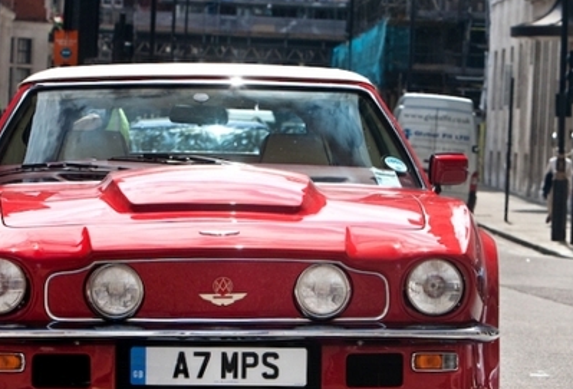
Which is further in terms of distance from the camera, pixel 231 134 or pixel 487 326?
pixel 231 134

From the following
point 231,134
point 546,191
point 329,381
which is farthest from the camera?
point 546,191

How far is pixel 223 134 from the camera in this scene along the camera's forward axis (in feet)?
29.4

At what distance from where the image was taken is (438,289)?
7277 millimetres

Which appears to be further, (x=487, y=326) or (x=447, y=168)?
(x=447, y=168)

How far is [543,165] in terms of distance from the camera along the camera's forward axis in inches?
2329

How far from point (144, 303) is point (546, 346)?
303 inches

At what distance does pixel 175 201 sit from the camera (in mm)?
7555

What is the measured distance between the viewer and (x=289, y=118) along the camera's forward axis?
8.95m

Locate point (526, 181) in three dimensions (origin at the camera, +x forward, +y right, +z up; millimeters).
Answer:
(61436, 7111, 384)

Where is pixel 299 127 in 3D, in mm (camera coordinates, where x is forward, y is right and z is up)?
(8948, 56, 291)

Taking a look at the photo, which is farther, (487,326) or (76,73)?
(76,73)

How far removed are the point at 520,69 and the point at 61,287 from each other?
57.9 metres

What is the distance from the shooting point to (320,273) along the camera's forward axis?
7201mm

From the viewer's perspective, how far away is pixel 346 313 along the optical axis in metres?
7.19

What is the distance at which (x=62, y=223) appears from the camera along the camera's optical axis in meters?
7.43

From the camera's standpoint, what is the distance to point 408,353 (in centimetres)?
720

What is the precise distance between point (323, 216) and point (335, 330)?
0.59m

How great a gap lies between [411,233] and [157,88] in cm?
194

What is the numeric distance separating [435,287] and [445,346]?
0.21 metres

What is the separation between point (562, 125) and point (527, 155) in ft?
75.2

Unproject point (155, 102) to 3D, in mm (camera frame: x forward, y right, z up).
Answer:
(8948, -562, 395)

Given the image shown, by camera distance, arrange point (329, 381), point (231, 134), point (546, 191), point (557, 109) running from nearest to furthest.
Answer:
point (329, 381)
point (231, 134)
point (557, 109)
point (546, 191)
